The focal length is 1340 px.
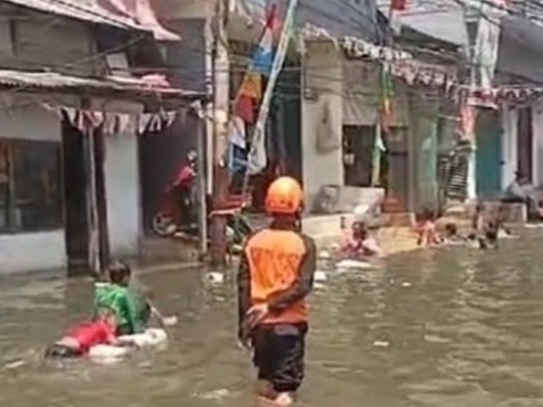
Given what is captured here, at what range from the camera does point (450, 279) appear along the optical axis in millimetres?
18576

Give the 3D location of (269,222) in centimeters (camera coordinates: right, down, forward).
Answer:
(-1, 13, 926)

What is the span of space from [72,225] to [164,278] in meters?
2.30

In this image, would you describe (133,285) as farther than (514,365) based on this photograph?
Yes

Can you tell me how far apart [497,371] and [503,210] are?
22.6 metres

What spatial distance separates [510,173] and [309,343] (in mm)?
28632

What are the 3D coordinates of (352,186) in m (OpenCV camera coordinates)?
(1.71, -0.35, 28.35)

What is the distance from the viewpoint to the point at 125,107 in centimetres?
1766

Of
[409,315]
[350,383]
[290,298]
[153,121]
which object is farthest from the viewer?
[153,121]

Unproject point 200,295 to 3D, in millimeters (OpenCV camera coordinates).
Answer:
(-862, 1124, 16311)

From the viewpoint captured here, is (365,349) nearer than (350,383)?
No

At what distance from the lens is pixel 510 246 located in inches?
989

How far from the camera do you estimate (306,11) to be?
81.5 ft

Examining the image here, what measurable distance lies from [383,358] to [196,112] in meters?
8.98

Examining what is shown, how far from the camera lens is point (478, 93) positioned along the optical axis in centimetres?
3189

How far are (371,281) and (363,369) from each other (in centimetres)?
740

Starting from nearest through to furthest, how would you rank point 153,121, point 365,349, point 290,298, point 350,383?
1. point 290,298
2. point 350,383
3. point 365,349
4. point 153,121

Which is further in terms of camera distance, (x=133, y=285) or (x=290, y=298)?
(x=133, y=285)

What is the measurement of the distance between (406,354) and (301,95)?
50.4ft

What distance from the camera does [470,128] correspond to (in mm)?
32072

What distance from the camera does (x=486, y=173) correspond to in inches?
1506

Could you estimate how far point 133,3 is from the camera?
68.9 feet

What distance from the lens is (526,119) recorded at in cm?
4168
